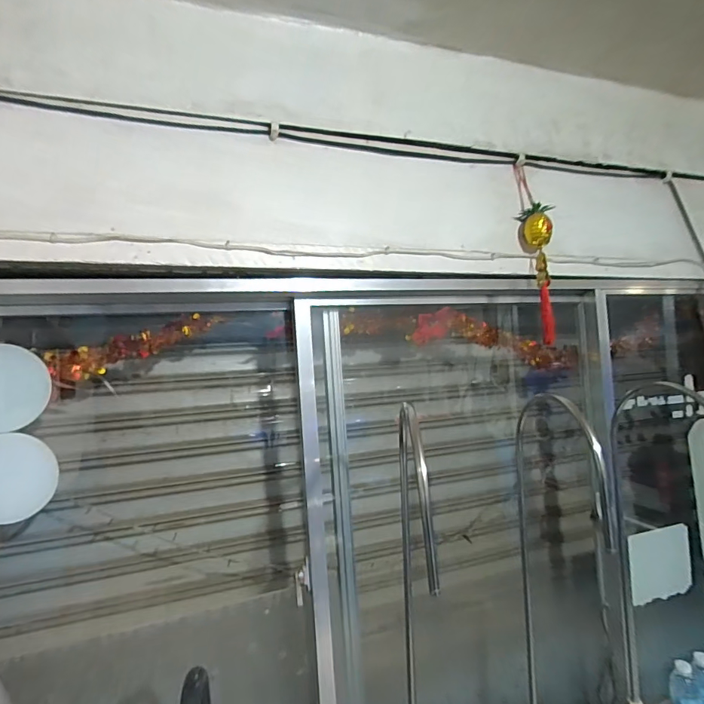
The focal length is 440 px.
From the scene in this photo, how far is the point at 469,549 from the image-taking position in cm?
112.4

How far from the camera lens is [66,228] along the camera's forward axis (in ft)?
2.225

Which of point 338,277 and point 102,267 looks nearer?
point 102,267

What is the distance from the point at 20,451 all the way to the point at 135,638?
38.0 cm

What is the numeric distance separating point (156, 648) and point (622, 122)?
4.835ft

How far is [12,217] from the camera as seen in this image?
0.653 meters

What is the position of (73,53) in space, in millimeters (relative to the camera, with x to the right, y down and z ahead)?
(-455, -487, 714)

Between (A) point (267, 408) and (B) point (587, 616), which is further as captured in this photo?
(B) point (587, 616)

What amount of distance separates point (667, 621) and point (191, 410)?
1222 mm

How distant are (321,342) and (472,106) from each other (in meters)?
0.600

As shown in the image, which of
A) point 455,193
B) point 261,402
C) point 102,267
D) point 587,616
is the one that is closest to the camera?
point 102,267

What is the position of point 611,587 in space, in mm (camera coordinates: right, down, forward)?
(612, 555, 1030)

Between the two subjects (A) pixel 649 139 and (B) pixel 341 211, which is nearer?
(B) pixel 341 211

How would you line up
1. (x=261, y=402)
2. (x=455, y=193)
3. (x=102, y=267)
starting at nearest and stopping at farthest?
(x=102, y=267), (x=455, y=193), (x=261, y=402)

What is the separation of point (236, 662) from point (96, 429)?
21.45 inches

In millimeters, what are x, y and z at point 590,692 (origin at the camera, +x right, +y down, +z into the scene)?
(537, 766, 983)

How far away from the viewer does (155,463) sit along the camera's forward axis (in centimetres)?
98.7

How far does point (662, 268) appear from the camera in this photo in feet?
3.634

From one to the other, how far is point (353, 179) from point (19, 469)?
0.764 meters

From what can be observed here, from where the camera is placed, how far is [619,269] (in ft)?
3.346

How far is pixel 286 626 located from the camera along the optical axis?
837 mm

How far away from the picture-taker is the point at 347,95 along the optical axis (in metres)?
0.832

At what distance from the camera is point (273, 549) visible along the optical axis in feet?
3.354
